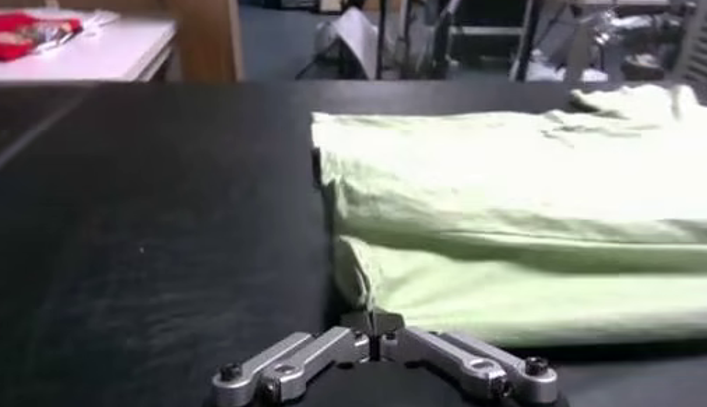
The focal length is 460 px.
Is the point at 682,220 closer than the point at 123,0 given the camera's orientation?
Yes

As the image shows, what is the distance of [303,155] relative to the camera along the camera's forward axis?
41.4 centimetres

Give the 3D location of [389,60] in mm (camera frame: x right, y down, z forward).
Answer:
(259, -1034, 3356)

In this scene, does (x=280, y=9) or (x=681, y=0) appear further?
(x=280, y=9)

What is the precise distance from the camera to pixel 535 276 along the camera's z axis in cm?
26.9

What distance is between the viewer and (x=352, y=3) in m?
3.79

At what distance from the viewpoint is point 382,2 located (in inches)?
120.88

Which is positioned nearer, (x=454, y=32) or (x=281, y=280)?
(x=281, y=280)

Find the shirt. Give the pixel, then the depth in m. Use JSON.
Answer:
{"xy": [559, 232], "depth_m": 0.291}

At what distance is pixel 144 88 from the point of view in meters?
0.55

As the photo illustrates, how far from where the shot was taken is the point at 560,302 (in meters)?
0.25

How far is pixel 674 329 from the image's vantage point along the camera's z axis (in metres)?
0.24

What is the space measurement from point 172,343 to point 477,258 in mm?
177

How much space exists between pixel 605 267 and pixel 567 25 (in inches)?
131.94

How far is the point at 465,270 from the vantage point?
269mm

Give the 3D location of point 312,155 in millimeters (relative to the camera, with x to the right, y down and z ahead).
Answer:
(-37, -42, 412)

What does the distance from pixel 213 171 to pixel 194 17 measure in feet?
2.67

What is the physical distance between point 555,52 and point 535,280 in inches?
119.25
